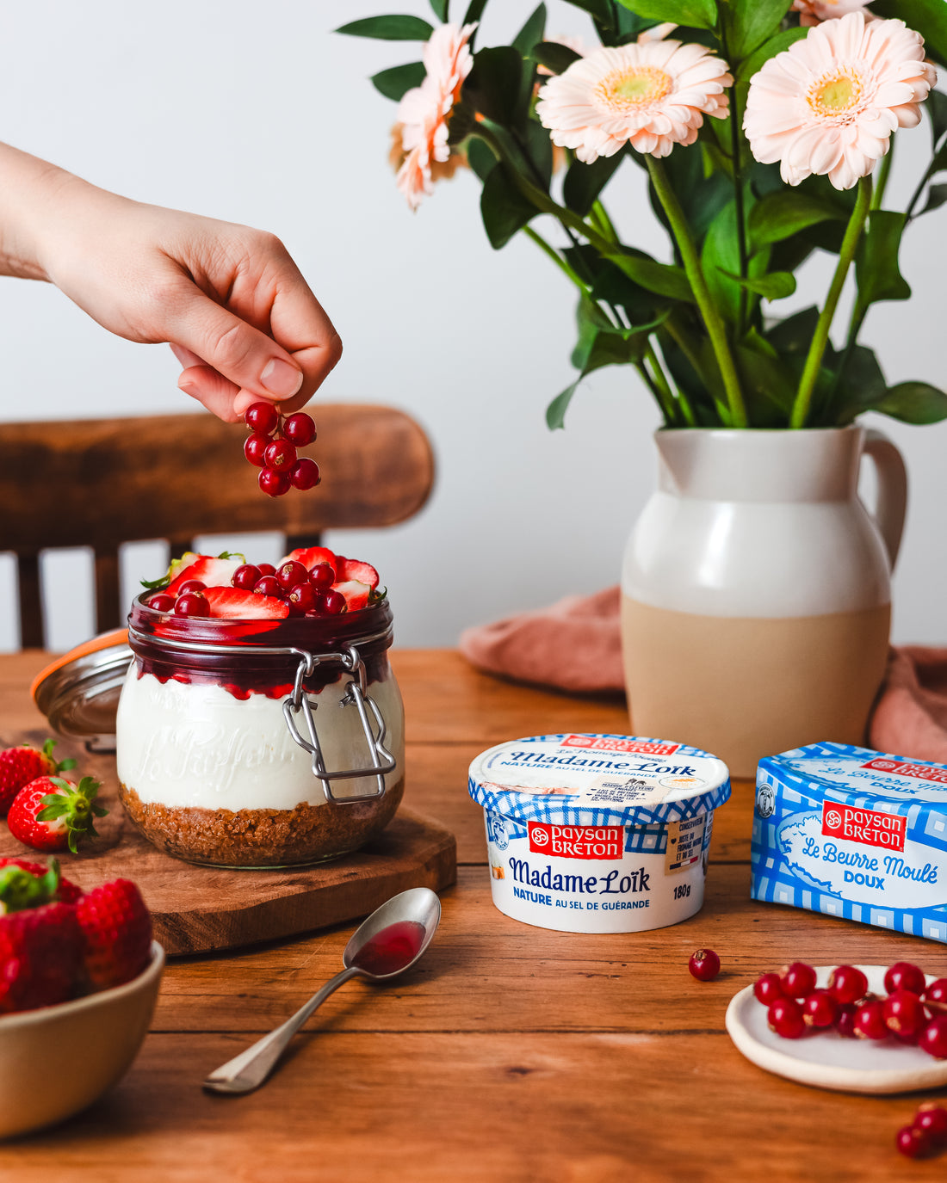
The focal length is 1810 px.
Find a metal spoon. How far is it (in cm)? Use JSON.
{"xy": [360, 956], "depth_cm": 66.9}
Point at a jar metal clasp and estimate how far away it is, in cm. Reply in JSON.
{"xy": [347, 702], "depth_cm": 71.3}
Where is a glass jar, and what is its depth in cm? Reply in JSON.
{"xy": [261, 736], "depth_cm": 69.8}
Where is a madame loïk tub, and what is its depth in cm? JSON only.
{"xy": [597, 829], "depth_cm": 68.3}
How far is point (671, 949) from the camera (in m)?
0.69
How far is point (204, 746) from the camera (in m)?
0.70
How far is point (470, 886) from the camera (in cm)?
75.1
